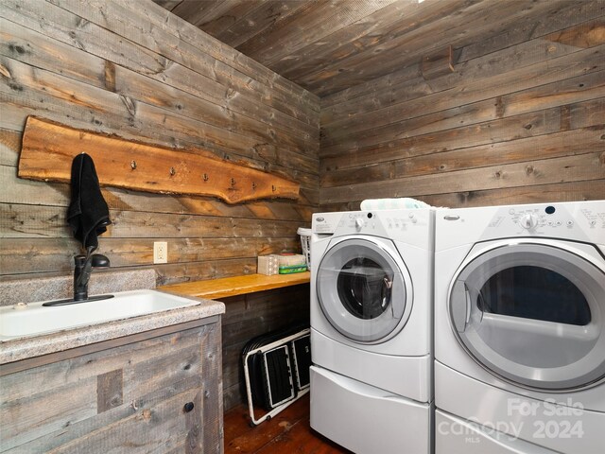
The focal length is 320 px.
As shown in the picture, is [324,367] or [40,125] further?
[324,367]

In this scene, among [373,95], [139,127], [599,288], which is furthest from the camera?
[373,95]

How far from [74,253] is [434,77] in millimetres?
2364

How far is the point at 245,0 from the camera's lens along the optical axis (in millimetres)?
1650

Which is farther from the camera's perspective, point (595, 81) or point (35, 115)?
point (595, 81)

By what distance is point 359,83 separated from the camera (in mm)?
2508

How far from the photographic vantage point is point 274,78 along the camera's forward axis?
236cm

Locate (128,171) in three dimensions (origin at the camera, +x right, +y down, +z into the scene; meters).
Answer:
(-0.85, -0.27, 1.54)

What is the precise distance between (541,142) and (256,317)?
2.07 metres

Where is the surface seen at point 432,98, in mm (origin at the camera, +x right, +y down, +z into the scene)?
(905, -891, 2195)

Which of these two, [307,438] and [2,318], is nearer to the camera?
[2,318]

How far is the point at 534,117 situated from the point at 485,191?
0.48 metres

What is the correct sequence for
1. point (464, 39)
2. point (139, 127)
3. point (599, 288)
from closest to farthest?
1. point (599, 288)
2. point (139, 127)
3. point (464, 39)

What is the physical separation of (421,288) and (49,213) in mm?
1635

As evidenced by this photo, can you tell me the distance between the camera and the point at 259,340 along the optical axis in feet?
6.93

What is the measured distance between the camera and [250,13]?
1.74 metres

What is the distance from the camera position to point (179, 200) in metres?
1.78

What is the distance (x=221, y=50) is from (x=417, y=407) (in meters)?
2.24

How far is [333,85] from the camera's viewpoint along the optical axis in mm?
2547

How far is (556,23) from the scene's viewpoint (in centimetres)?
176

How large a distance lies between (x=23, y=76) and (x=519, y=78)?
2.51 metres

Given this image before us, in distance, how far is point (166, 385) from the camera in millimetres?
1104

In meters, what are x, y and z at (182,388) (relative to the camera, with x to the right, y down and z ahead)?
(-0.44, 0.59, 1.15)
